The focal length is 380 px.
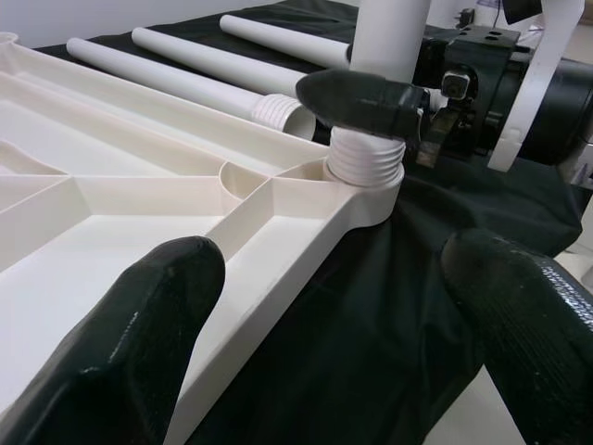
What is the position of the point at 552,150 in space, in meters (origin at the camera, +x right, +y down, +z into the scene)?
(0.097, -0.027, 0.150)

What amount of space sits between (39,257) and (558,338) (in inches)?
8.65

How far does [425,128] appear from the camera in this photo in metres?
0.16

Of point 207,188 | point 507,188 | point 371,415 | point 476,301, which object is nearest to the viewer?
point 476,301

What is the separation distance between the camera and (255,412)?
0.16 metres

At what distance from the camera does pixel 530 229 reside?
0.26 m

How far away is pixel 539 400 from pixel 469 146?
0.406 ft

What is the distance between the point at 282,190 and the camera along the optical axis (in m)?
0.22

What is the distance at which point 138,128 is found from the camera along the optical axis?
0.27 meters

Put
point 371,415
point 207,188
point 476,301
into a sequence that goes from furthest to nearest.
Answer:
point 207,188 > point 371,415 > point 476,301

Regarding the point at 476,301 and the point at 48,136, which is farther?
the point at 48,136

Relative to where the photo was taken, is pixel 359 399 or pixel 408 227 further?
pixel 408 227

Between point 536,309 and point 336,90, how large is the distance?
0.387 ft

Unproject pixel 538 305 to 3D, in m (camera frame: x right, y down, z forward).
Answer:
(0.040, 0.015, 0.066)

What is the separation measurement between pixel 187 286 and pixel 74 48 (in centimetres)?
46.8

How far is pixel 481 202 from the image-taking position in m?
0.28

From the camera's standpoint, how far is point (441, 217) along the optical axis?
0.26 meters

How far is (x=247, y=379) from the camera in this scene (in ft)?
0.56

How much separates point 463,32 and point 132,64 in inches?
12.28

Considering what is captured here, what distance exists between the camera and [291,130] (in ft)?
0.93

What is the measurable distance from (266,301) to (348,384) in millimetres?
56

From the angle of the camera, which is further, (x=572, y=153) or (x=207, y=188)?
(x=207, y=188)

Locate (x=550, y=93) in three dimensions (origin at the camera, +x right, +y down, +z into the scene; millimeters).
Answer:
(91, -47, 142)
